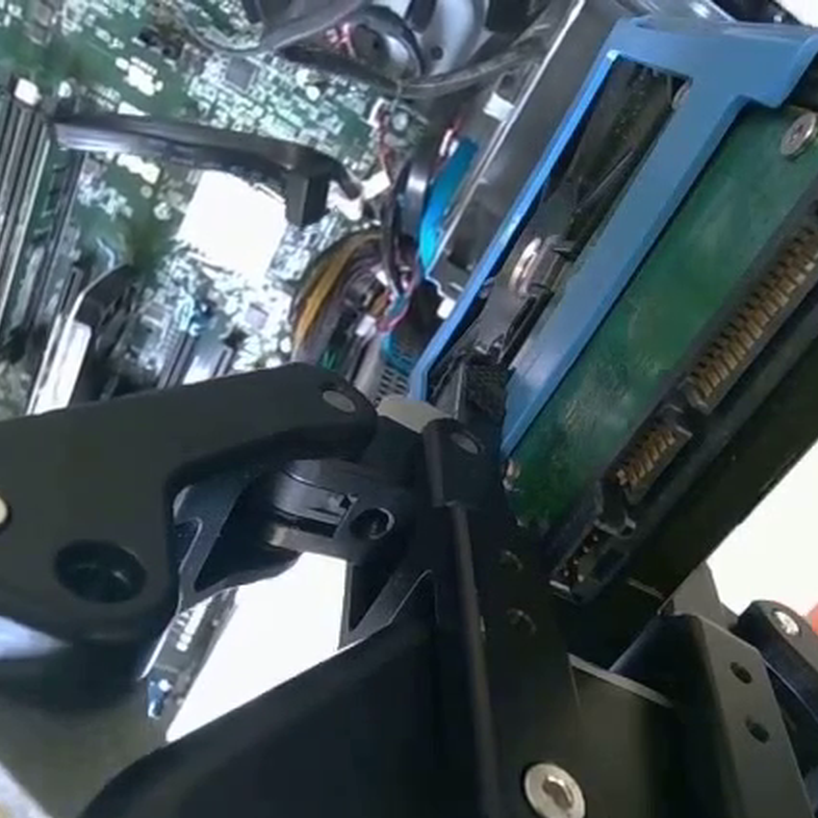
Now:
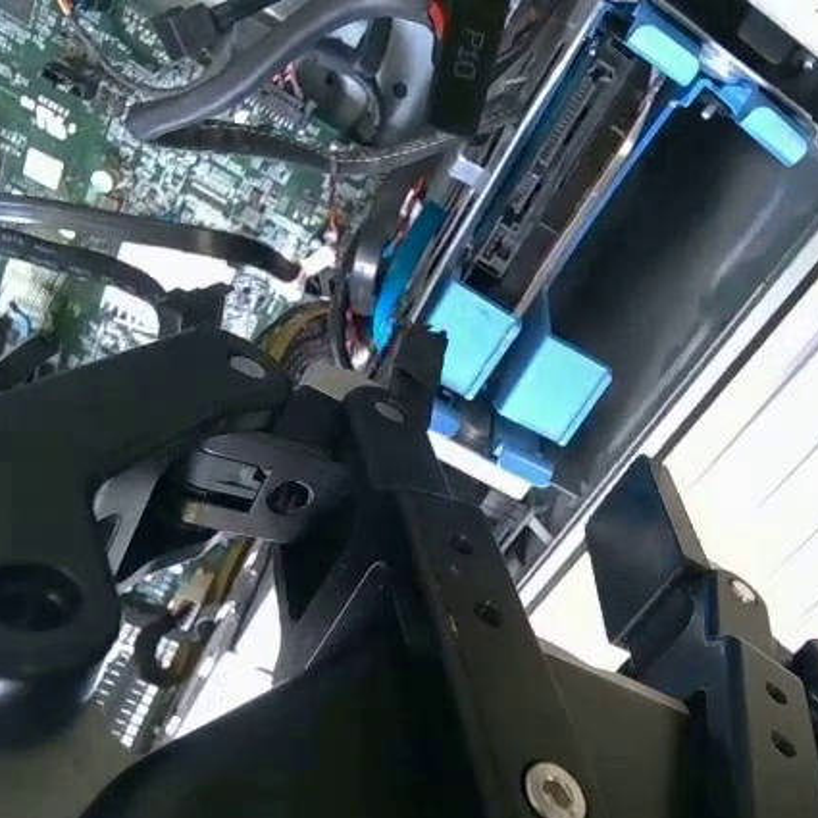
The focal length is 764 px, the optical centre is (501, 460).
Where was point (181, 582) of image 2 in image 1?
hidden
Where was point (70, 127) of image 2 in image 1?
[157, 85]
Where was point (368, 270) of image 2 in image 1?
[419, 187]
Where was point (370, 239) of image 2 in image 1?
[422, 160]
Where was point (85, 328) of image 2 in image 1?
[160, 263]
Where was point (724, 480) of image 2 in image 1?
hidden
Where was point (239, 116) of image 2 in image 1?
[300, 74]
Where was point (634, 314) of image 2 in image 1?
hidden
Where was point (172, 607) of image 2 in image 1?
hidden
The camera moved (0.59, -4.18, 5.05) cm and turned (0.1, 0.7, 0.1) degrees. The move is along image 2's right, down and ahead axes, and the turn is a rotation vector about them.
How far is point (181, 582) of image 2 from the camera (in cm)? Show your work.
Same point in image 1: hidden, so can't triangulate
Depth by eye ≈ 40.6 cm
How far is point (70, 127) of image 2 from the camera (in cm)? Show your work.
Same point in image 1: (157, 85)
Lens distortion: small
Corrected for the turn = (157, 85) rotated by (-0.1, -0.7, -0.1) degrees = (145, 85)
Disparity in x = 145 - 70 = 75 px
Pixels from centre = 145 - 501 = -356 px
Depth = (focal length × move right - pixels from centre × move ahead) / disparity = (764 × 0.59 - (-356) × 5.05) / 75 = (450.76 - (-1797.8)) / 75 = 2248.56 / 75 = 30.0 cm
